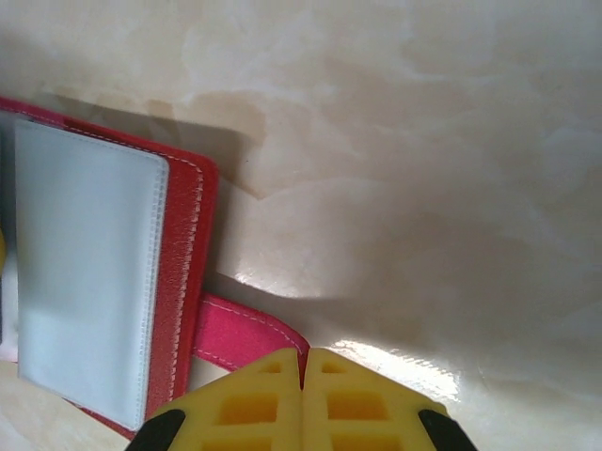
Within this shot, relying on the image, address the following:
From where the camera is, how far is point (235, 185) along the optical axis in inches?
4.34

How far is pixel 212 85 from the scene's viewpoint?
0.348 ft

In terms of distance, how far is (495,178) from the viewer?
9.0 centimetres

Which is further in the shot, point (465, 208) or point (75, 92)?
point (75, 92)

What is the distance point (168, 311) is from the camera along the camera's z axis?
0.110 meters

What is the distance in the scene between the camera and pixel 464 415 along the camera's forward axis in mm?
105

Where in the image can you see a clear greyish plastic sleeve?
(86, 272)

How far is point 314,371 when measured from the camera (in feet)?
0.256

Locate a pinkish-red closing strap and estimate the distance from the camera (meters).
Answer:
(249, 339), 0.111 meters

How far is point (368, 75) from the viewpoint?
0.094 metres

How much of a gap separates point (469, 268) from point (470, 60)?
51 millimetres

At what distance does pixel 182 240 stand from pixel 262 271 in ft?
0.084

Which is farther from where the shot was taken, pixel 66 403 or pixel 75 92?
pixel 66 403

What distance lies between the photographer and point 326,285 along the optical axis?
0.109 m

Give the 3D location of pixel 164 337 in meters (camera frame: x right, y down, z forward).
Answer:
(-0.042, 0.033, 0.112)

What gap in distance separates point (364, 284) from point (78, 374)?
0.335 feet

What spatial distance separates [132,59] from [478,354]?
132mm

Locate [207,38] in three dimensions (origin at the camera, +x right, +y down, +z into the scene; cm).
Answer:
(-2.6, -5.4, 10.4)
